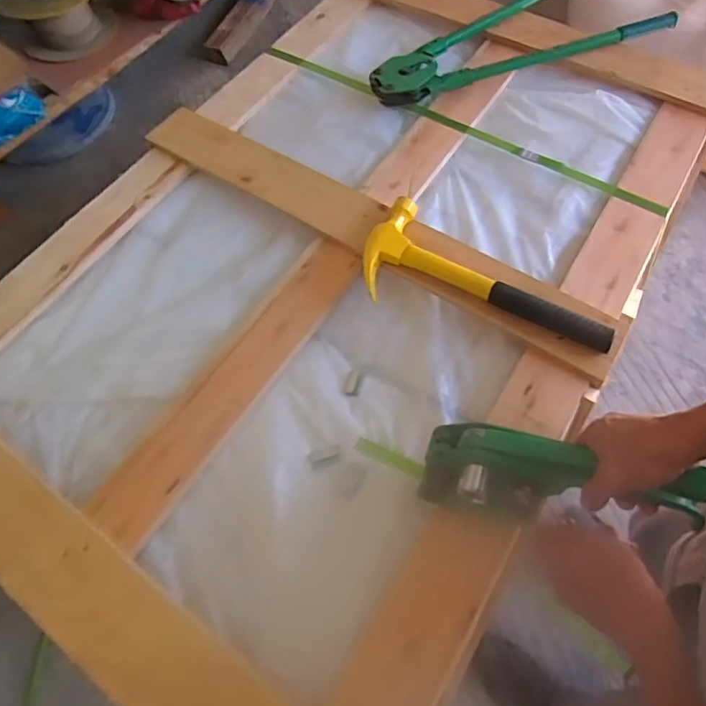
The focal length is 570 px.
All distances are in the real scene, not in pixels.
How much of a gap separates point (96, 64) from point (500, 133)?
1888 millimetres

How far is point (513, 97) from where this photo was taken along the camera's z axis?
2.722 feet

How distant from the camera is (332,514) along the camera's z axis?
64.4 centimetres

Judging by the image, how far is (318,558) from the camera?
62.6 cm

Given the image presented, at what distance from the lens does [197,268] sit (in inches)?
32.71

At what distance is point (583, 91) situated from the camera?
79.7 centimetres

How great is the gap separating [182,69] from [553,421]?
2.132 metres

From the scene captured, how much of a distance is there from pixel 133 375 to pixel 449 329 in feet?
1.290

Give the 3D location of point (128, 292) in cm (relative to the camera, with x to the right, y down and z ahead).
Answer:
(-29.6, -9.3, 82.9)

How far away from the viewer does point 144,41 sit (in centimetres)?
207.0

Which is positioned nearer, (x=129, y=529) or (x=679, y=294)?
(x=129, y=529)

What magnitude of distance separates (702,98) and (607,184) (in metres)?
0.226

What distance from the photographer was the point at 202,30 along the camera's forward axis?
2.137 metres

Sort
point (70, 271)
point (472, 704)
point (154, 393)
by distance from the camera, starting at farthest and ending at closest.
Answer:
point (472, 704) > point (70, 271) > point (154, 393)

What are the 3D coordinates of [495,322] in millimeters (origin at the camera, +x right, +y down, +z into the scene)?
(174, -40, 665)

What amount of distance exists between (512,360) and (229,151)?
1.719ft

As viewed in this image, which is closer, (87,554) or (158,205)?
(87,554)

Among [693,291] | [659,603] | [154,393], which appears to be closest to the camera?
[659,603]

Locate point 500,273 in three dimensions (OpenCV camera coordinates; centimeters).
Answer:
(18.3, -9.9, 67.2)

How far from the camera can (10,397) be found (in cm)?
79.4

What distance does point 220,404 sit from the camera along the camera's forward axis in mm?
704

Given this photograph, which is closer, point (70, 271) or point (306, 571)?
point (306, 571)

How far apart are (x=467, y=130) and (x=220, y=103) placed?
0.425 meters
